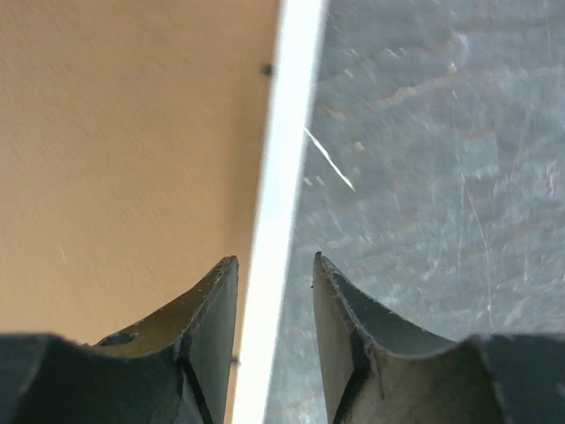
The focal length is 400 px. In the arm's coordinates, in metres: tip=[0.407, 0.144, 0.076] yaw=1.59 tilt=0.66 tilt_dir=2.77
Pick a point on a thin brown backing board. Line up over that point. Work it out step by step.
Thin brown backing board: pixel (80, 105)
Spot straight below the gripper: (245, 224)
Error right in the image ≈ -0.069 m
Error up in the image ≈ 0.059 m
Image right, in the arm's axes = (cos(yaw), sin(yaw)) = (cos(1.59), sin(1.59)) = (-0.019, 1.000)
Image up, in the arm's axes = (-sin(yaw), cos(yaw)) = (-1.000, -0.019)
Move = error right × image right + error up × image up = -0.069 × (-0.019, 1.000) + 0.059 × (-1.000, -0.019) = (-0.058, -0.070) m
Target = tip + move = (0.407, 0.144) + (-0.058, -0.070) = (0.349, 0.074) m
Distance to move = √((-0.058)² + (-0.070)²) = 0.091 m
Lined up already (within 0.02 m)? 0.091 ≥ 0.02, so no
